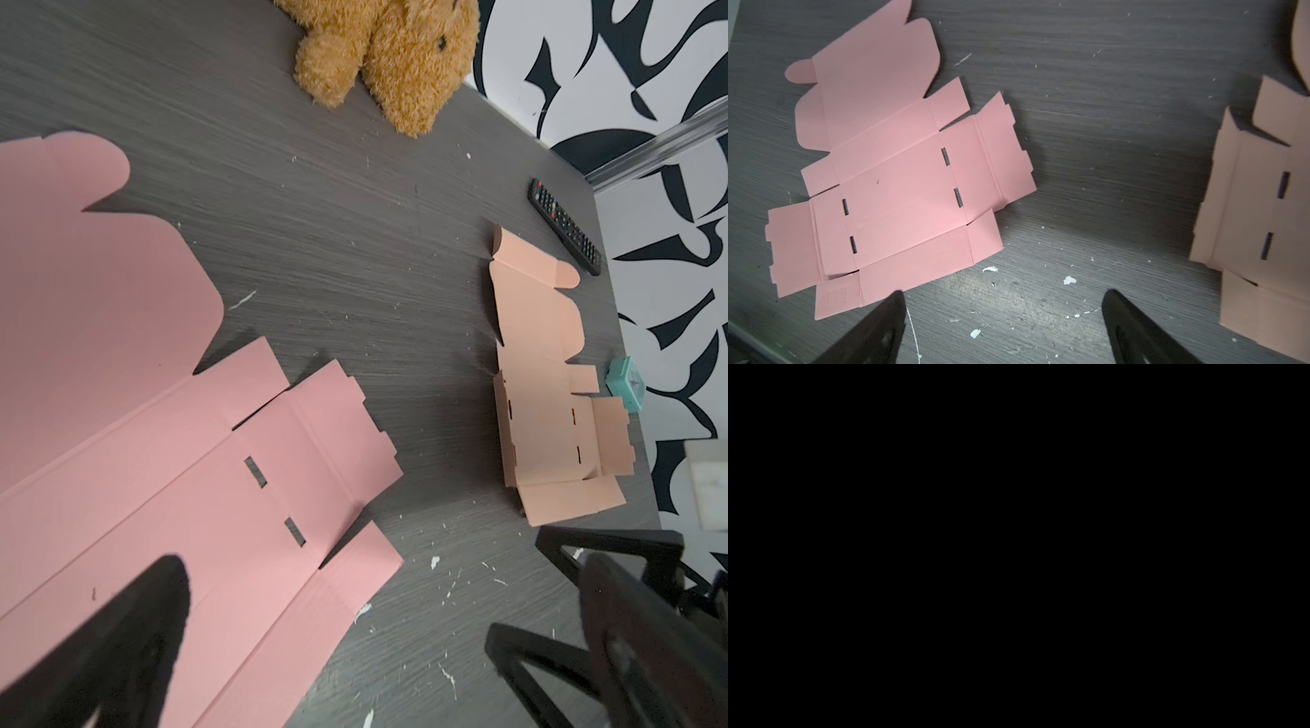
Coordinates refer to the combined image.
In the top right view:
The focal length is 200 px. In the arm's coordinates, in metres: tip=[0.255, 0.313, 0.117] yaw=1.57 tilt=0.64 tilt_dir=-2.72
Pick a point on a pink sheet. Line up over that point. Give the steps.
Pink sheet: pixel (898, 188)
Spot straight below the gripper: (1035, 253)
Error right in the picture ≈ -0.156 m
Error up in the picture ≈ 0.061 m
Picture right, in the arm's axes = (cos(yaw), sin(yaw)) = (cos(1.57), sin(1.57)) = (0.001, 1.000)
Picture up, in the arm's axes = (-sin(yaw), cos(yaw)) = (-1.000, 0.001)
Move = error right * picture right + error up * picture up = -0.156 * (0.001, 1.000) + 0.061 * (-1.000, 0.001) = (-0.061, -0.156) m
Goal = tip + move = (0.255, 0.313) + (-0.061, -0.156) = (0.194, 0.157) m
Length of the move = sqrt((-0.061)^2 + (-0.156)^2) = 0.168 m
Lined up to begin with (within 0.02 m)? 0.168 >= 0.02, so no
